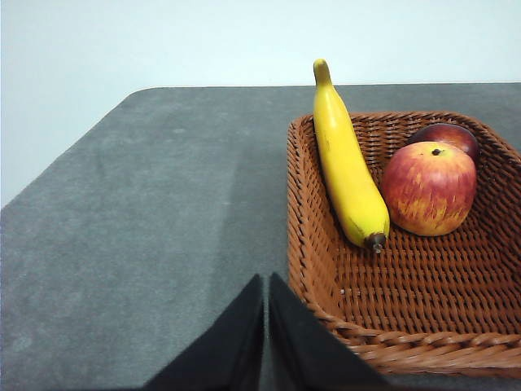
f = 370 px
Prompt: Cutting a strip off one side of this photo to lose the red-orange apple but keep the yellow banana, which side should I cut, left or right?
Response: Right

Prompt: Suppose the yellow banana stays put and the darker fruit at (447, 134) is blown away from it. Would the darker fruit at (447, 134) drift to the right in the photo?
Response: Yes

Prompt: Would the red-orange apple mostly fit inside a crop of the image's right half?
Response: Yes

